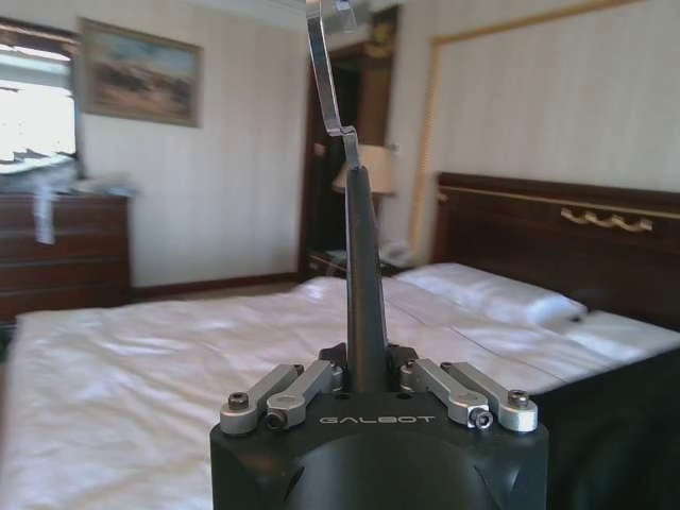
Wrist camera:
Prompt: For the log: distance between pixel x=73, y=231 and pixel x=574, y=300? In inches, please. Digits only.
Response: 114.4

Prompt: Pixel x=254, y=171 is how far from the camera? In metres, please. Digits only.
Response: 3.766

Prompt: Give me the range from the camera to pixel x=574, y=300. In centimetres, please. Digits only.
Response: 199.7

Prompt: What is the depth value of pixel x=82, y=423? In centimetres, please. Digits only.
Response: 90.1

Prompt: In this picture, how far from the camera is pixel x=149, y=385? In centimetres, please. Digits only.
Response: 107.5

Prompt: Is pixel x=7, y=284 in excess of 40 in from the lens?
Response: Yes

